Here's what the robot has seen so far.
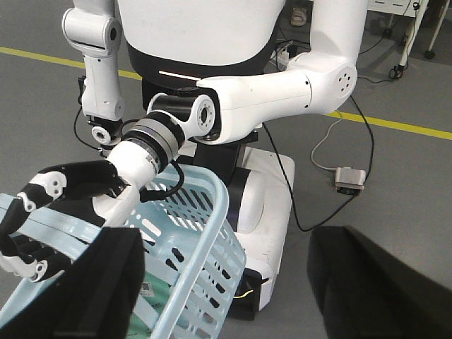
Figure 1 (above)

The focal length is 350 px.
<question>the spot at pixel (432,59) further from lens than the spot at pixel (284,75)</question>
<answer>yep</answer>
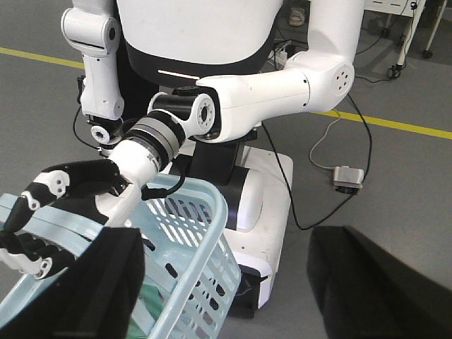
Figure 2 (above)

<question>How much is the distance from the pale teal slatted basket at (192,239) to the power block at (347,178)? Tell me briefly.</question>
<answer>1.00 m</answer>
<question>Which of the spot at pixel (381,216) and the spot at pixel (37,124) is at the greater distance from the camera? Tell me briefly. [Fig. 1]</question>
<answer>Probably the spot at pixel (37,124).</answer>
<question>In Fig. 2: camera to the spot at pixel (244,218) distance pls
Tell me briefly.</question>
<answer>Somewhere near 0.94 m.</answer>
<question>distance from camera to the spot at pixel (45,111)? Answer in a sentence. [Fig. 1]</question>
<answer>The depth is 1.82 m.</answer>
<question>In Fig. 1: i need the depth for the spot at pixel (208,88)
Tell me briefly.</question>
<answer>Somewhere near 0.47 m.</answer>
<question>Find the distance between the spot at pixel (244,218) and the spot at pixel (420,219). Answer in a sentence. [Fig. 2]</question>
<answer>That's roughly 0.87 m.</answer>
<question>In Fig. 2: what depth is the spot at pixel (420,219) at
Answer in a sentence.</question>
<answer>It's roughly 1.42 m from the lens.</answer>
